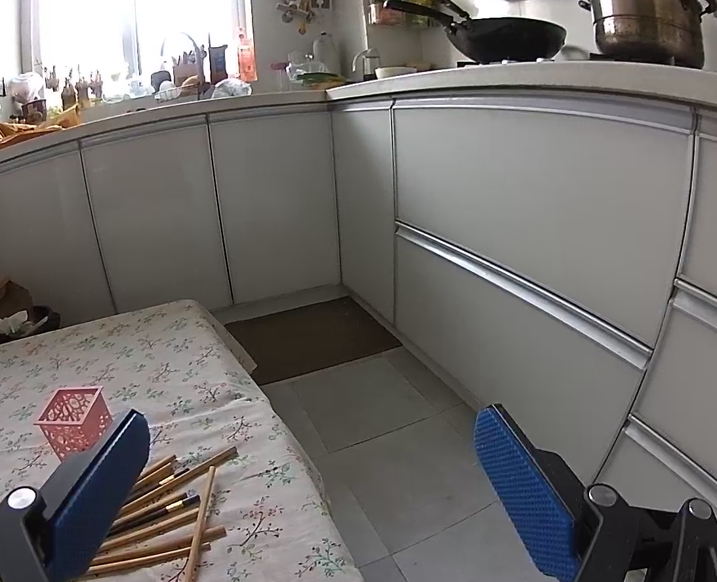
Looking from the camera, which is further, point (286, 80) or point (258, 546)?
point (286, 80)

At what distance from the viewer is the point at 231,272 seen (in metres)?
1.29

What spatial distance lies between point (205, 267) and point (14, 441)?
88.1 cm

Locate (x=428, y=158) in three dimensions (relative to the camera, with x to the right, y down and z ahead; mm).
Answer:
(159, -292, 853)

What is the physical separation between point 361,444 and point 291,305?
0.69 meters

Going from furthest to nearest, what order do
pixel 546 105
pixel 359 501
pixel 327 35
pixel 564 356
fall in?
pixel 327 35 > pixel 359 501 > pixel 564 356 > pixel 546 105

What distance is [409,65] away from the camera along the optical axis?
4.910 feet

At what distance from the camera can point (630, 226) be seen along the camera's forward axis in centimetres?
45.8

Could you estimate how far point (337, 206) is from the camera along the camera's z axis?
1.38 metres

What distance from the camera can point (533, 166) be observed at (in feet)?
1.96

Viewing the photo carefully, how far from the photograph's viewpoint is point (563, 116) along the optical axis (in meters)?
0.51

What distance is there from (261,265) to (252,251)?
6.1 cm

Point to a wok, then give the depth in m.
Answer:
(509,34), 0.783 m

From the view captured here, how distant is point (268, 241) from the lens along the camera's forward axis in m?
1.31

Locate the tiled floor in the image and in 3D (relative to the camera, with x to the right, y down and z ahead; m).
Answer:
(384, 425), at (0.066, 0.320, 0.934)

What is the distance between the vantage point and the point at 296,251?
1374mm

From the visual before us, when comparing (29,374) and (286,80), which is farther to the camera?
(286,80)

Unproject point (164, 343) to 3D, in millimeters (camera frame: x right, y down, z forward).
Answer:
(-362, 99, 692)

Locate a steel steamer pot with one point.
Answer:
[648,7]

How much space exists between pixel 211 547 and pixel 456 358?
2.333 ft
